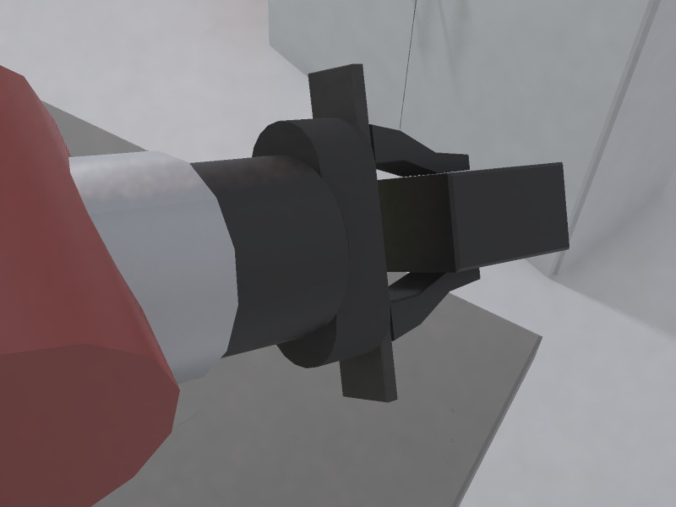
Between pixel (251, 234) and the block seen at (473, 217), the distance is 10.8 cm.
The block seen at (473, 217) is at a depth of 37.2 cm.
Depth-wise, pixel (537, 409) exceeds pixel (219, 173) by 123.1 cm.
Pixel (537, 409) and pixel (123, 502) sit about 111.5 cm from each other.
